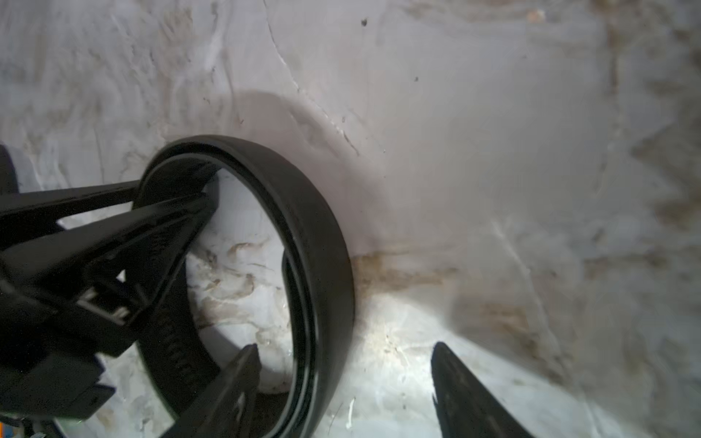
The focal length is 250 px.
depth of the spot at pixel (205, 268): 0.172m
the spot at pixel (290, 378) distance from lens: 0.148m
closer: the spot at pixel (303, 32) or the spot at pixel (544, 82): the spot at pixel (544, 82)
the spot at pixel (253, 65) distance to camera: 0.137m
far object the spot at pixel (541, 277) vs the spot at pixel (283, 320): the spot at pixel (283, 320)
estimated 3D distance, the spot at pixel (303, 32) to the spot at pixel (253, 65): 0.035m
